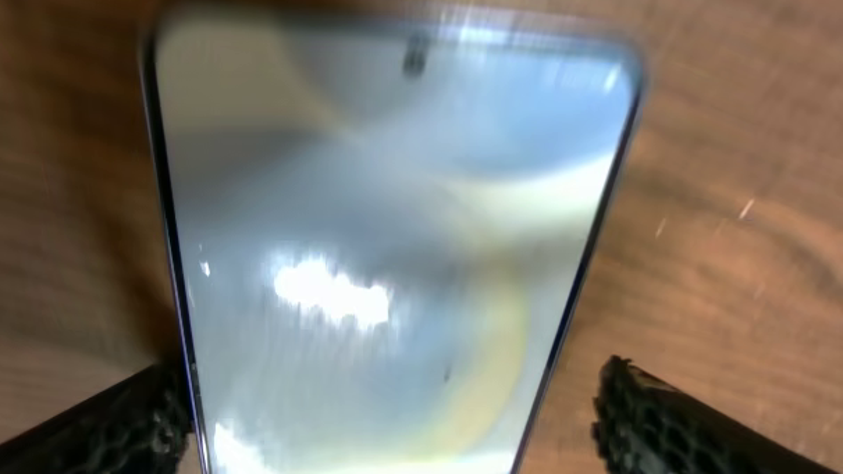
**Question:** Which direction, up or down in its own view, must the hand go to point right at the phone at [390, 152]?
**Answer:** The gripper, to aim squarely at the phone, must move in the image up.

